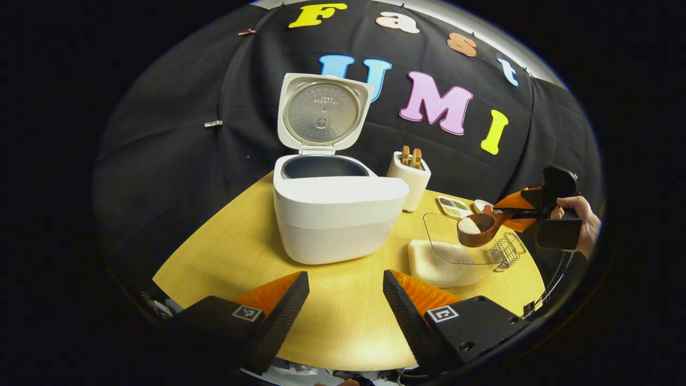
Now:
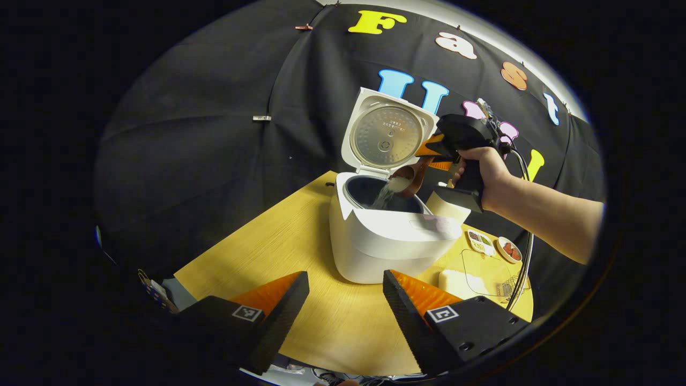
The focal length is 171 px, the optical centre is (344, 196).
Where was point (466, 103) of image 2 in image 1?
[411, 73]
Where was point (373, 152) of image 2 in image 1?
[311, 131]
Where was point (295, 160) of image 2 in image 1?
[253, 158]
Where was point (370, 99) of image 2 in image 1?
[296, 81]
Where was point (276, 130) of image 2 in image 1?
[229, 132]
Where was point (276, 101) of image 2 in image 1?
[225, 105]
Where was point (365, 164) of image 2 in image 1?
[307, 144]
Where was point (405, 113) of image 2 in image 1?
[335, 88]
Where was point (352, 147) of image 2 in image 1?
[289, 130]
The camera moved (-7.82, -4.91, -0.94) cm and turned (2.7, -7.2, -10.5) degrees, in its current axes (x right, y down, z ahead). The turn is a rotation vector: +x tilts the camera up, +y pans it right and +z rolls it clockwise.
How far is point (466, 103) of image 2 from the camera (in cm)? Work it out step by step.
Same point in image 1: (411, 73)
Lens distortion: too large to triangulate
Depth by eye ≈ 52.8 cm
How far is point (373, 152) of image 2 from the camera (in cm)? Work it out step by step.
Same point in image 1: (311, 131)
Lens distortion: too large to triangulate
Depth by eye ≈ 45.1 cm
